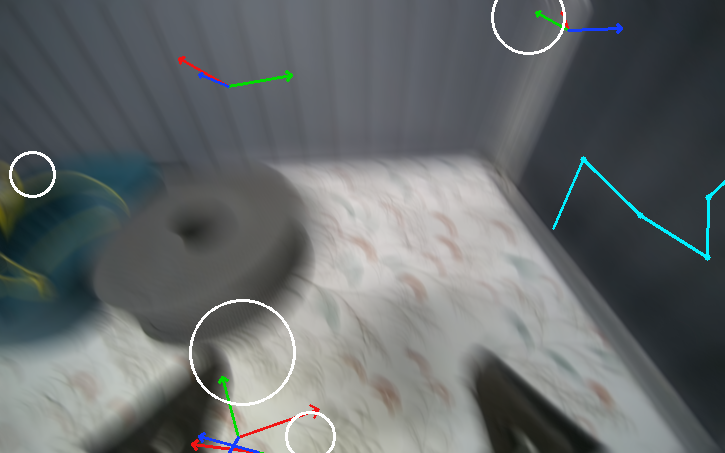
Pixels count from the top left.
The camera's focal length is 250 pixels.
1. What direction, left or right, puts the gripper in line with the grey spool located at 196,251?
left
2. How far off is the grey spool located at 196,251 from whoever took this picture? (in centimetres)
24.3
